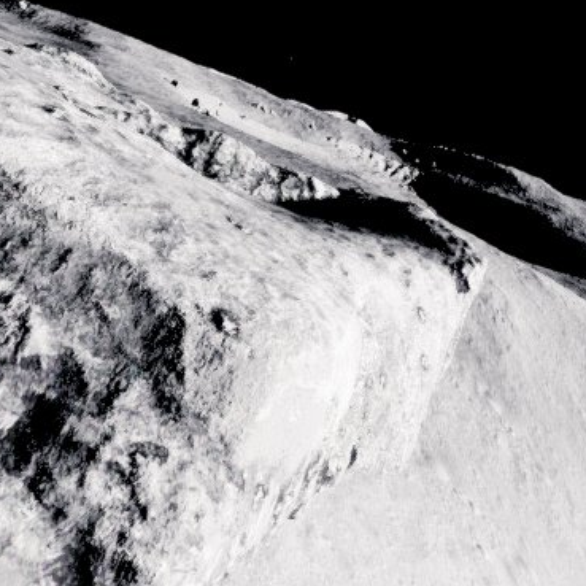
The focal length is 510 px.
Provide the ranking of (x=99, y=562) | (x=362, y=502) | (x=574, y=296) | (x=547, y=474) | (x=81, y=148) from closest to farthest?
(x=99, y=562) < (x=81, y=148) < (x=362, y=502) < (x=547, y=474) < (x=574, y=296)

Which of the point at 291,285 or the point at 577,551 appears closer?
the point at 291,285

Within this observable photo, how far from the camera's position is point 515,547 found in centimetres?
1942

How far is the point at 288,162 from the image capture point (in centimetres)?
5330

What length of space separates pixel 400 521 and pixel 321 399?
7.40 meters

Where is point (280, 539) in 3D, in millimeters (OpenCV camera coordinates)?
(-235, 4423, 8755)

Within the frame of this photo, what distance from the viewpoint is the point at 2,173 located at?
6.88 metres

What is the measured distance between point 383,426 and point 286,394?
7.72 metres

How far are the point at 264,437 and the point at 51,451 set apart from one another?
9.16 feet

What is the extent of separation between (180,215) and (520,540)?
780 inches

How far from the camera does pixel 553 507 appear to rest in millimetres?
25794

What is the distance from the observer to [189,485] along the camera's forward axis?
6.05 metres

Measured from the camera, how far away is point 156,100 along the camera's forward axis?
3063 inches

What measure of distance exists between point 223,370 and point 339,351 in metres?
2.59

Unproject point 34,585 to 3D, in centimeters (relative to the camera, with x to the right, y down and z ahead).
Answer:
(-272, 307, 498)

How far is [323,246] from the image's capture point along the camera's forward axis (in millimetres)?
14293

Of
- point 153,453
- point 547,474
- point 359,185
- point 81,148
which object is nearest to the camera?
point 153,453

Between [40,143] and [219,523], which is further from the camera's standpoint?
[40,143]

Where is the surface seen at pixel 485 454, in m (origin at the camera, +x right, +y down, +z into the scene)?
(9.48, 8.11, 25.04)

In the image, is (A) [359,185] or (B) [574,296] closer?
(A) [359,185]

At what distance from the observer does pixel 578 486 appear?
29755 millimetres

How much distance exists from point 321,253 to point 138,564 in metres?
9.36

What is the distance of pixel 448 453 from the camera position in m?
22.1
